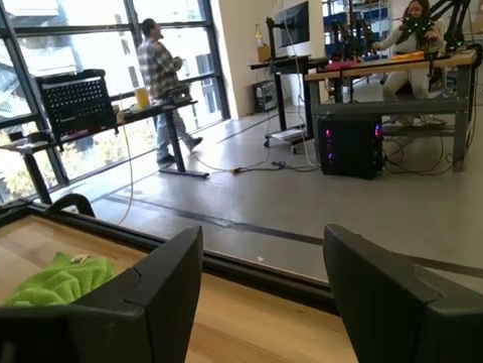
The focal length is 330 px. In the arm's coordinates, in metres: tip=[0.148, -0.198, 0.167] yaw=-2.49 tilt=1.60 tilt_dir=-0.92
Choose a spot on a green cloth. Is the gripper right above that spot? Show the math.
Green cloth: pixel (67, 278)
Where the gripper would land: below the image
Gap right in the image ~ -0.237 m
Gap up in the image ~ 0.231 m
Image right, in the arm's axes = (cos(yaw), sin(yaw)) = (cos(-2.49), sin(-2.49)) = (-0.795, -0.606)
Image up, in the arm's axes = (-sin(yaw), cos(yaw)) = (0.606, -0.795)
Move = gap right * image right + gap up * image up = -0.237 * (-0.795, -0.606) + 0.231 * (0.606, -0.795) = (0.328, -0.040) m
Target = tip + move = (0.148, -0.198) + (0.328, -0.040) = (0.476, -0.238) m
Distance to move = sqrt(0.328**2 + (-0.040)**2) = 0.330 m
Lined up (within 0.02 m)? 0.330 >= 0.02, so no
